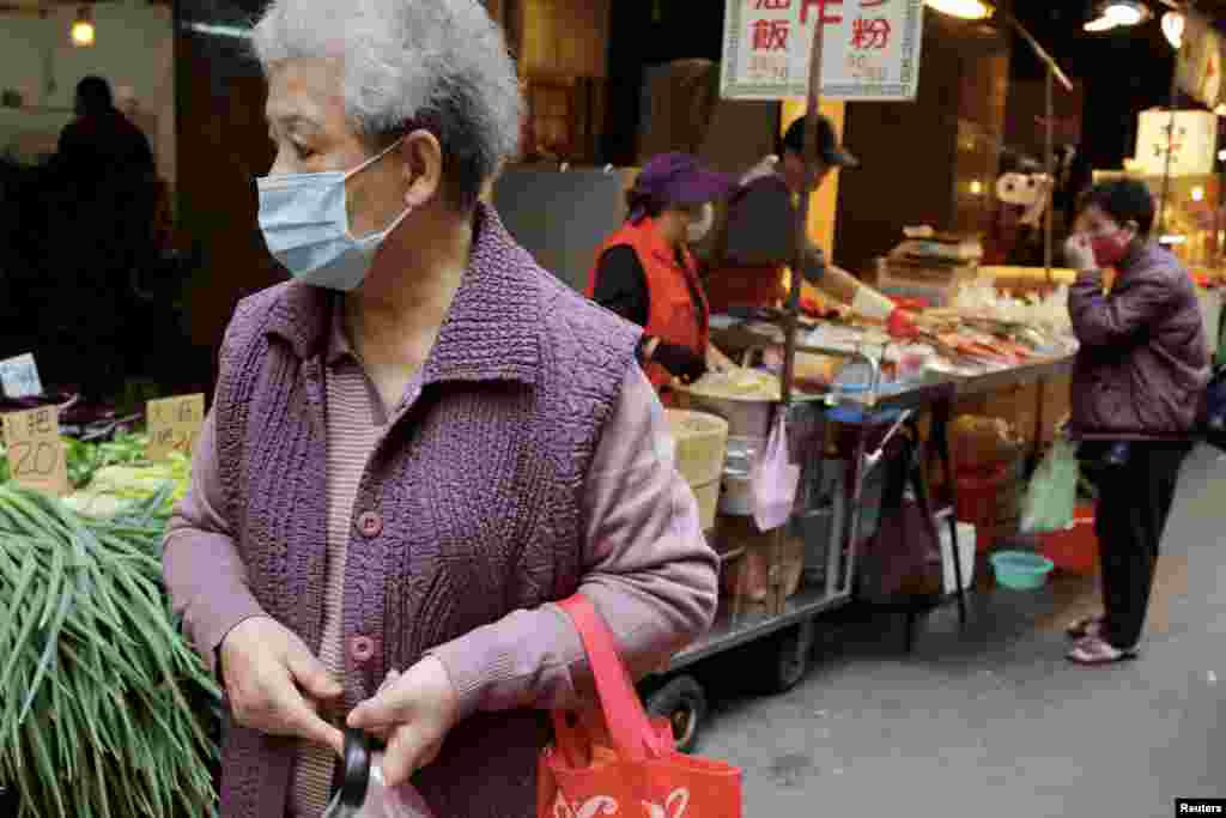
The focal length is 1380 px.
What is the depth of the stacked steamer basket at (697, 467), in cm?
422.3
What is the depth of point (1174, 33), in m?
9.484
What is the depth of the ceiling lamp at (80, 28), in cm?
453.9
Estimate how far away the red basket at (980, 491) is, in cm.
739.8
